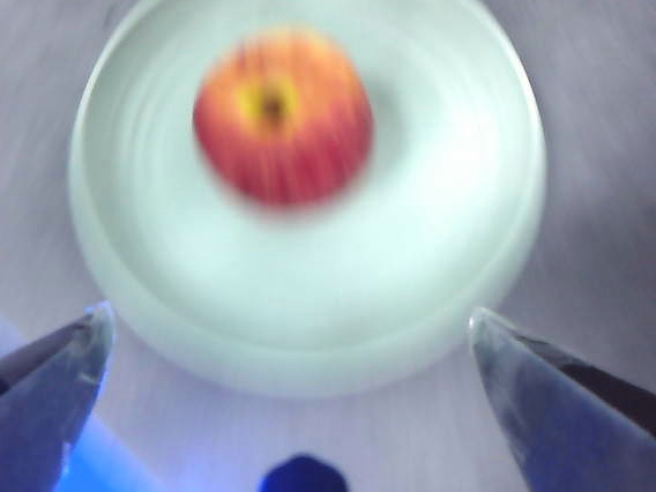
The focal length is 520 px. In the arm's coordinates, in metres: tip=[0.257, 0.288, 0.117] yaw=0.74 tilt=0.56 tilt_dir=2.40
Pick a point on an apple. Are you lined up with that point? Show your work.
Apple: pixel (283, 116)
Where the gripper would land: (305, 321)
Error right in the image ≈ -0.007 m
Error up in the image ≈ 0.070 m
Image right, in the arm's axes = (cos(yaw), sin(yaw)) = (cos(0.74), sin(0.74)) = (0.738, 0.674)
Image up, in the arm's axes = (-sin(yaw), cos(yaw)) = (-0.674, 0.738)
Move = error right × image right + error up × image up = -0.007 × (0.738, 0.674) + 0.070 × (-0.674, 0.738) = (-0.052, 0.047) m
Target = tip + move = (0.257, 0.288) + (-0.052, 0.047) = (0.205, 0.335) m
Length of the move = √((-0.052)² + 0.047²) = 0.070 m
Lined up (within 0.02 m)? 0.070 ≥ 0.02, so no
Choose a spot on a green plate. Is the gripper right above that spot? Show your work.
Green plate: pixel (425, 295)
Where the gripper would land: (305, 321)
Error right in the image ≈ 0.053 m
Error up in the image ≈ 0.012 m
Image right, in the arm's axes = (cos(yaw), sin(yaw)) = (cos(0.74), sin(0.74)) = (0.738, 0.674)
Image up, in the arm's axes = (-sin(yaw), cos(yaw)) = (-0.674, 0.738)
Move = error right × image right + error up × image up = 0.053 × (0.738, 0.674) + 0.012 × (-0.674, 0.738) = (0.031, 0.045) m
Target = tip + move = (0.257, 0.288) + (0.031, 0.045) = (0.288, 0.333) m
Length of the move = √(0.031² + 0.045²) = 0.055 m
Lined up (within 0.02 m)? 0.055 ≥ 0.02, so no
